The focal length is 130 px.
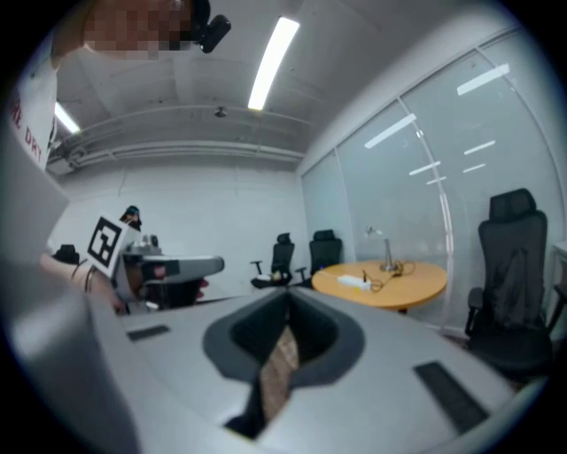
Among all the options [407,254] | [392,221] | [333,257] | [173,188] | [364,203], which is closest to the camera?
[407,254]

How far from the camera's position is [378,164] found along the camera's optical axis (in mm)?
1258

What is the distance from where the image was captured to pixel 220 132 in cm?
232.9

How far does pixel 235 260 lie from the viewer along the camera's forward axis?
229.8 centimetres

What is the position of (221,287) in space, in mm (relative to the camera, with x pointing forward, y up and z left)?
(2129, -1162, 1186)

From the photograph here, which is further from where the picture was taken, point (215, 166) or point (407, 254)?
point (215, 166)

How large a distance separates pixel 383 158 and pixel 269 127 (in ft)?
7.24

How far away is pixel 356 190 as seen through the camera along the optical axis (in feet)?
5.21

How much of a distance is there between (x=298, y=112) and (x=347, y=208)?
230.4 centimetres

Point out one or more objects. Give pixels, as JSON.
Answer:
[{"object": "shirt", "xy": [27, 123]}]

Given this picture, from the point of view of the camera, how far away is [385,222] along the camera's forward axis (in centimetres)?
125.3

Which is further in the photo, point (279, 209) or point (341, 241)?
point (279, 209)

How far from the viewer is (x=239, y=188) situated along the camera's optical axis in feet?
8.29

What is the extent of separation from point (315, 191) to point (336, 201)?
22.52 inches

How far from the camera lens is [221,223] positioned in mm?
2313

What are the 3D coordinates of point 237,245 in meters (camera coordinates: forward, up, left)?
(2.358, -0.401, 0.901)

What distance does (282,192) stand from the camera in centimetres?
281.8

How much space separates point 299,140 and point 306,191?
126.8 centimetres
